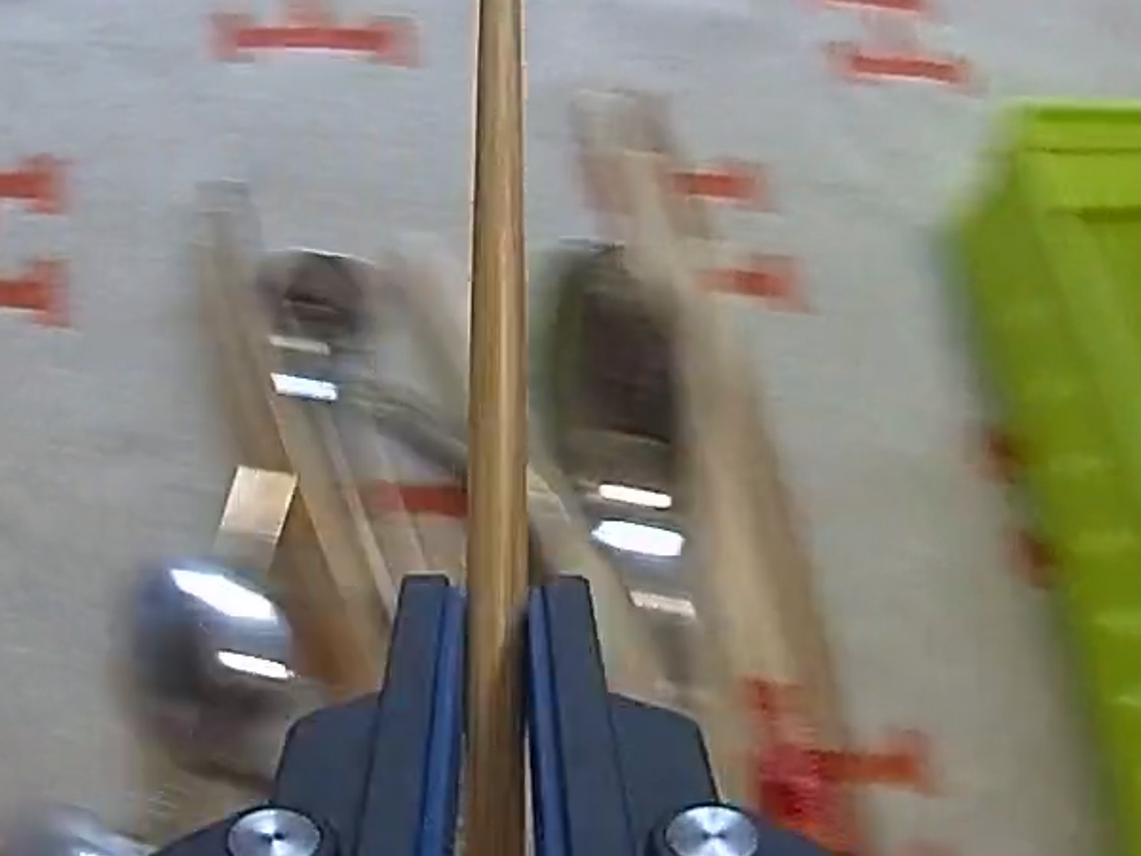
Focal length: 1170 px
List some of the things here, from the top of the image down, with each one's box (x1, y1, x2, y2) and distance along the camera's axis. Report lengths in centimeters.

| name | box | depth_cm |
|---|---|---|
| metal spoon | [542, 247, 696, 694] | 24.3 |
| metal spoon | [129, 468, 308, 784] | 21.5 |

